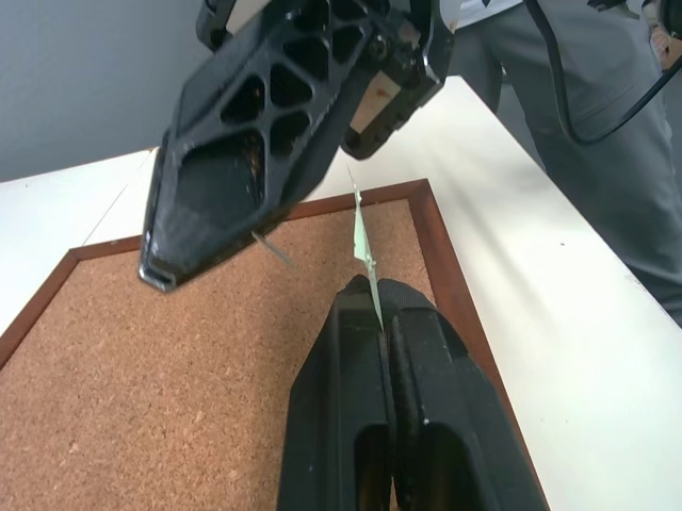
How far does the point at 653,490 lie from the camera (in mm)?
138

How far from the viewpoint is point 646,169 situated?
0.626m

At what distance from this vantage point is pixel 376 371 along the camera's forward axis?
64 millimetres

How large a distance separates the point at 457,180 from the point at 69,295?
0.956 ft

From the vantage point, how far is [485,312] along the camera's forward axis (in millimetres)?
210

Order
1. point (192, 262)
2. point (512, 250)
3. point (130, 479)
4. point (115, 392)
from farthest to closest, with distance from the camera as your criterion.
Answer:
1. point (512, 250)
2. point (115, 392)
3. point (130, 479)
4. point (192, 262)

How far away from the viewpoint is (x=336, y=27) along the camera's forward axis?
0.271ft

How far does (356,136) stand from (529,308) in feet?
0.440

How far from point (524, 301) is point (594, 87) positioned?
493 mm

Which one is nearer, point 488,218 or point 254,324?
point 254,324

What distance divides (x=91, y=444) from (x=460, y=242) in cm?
22.2

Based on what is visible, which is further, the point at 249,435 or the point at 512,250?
the point at 512,250

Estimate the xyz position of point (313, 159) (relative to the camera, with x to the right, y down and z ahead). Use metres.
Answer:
(-0.005, -0.018, 0.075)

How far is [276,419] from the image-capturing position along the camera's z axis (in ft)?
0.594

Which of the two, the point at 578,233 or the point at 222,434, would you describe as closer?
the point at 222,434

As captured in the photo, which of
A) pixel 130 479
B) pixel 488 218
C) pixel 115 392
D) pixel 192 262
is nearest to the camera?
pixel 192 262

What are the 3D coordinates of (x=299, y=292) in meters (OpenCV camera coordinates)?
(-0.024, 0.019, 0.242)

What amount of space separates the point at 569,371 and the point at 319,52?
16.6 cm

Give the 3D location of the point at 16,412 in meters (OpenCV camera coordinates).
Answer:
(-0.171, 0.081, 0.217)

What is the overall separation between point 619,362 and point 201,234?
0.184 m

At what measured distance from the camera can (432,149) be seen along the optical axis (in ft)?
1.177

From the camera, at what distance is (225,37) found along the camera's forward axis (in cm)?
10.9

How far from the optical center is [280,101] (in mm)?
75
